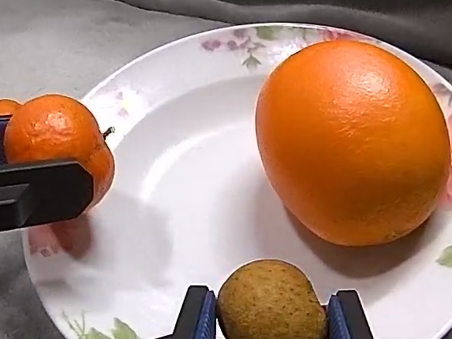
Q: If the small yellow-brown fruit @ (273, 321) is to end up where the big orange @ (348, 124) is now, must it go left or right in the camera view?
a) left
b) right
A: b
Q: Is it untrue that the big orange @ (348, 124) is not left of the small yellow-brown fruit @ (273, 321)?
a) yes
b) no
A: b
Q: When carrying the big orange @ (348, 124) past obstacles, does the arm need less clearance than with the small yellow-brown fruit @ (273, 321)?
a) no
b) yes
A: a
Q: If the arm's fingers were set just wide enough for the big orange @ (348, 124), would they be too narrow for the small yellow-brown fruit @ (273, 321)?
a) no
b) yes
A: a
